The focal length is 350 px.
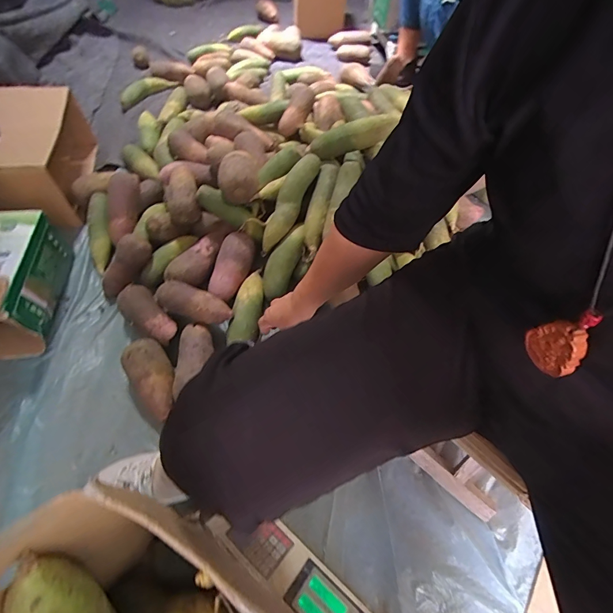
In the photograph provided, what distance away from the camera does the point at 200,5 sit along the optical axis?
1898mm

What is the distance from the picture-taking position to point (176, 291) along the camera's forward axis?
0.697 meters

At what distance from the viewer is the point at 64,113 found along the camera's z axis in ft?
2.885

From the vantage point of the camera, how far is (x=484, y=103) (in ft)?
0.700

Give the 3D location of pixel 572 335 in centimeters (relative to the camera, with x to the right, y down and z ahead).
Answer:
(16.5, 1.8, 21.8)

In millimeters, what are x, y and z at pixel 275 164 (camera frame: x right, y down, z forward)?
(-72, -331, 816)

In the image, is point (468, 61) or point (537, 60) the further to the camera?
point (468, 61)

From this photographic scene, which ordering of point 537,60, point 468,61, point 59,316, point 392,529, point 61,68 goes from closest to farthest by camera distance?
1. point 537,60
2. point 468,61
3. point 392,529
4. point 59,316
5. point 61,68

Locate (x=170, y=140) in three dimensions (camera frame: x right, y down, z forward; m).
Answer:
(-0.351, -0.430, 0.908)

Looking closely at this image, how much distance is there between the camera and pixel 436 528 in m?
0.545

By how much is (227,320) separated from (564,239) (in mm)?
586

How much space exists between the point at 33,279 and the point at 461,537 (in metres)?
0.877

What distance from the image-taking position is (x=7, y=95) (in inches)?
33.83

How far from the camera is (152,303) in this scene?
70.4cm

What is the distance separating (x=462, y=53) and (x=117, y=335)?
73.7 centimetres

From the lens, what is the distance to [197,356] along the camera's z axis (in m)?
0.624

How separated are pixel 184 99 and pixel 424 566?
4.587ft

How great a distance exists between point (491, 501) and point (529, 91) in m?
0.599

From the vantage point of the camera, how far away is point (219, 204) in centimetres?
78.3

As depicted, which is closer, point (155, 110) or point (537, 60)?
point (537, 60)

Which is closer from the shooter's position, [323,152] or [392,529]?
[392,529]

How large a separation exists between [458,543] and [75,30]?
7.218 ft

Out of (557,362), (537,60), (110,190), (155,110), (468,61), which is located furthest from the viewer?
(155,110)
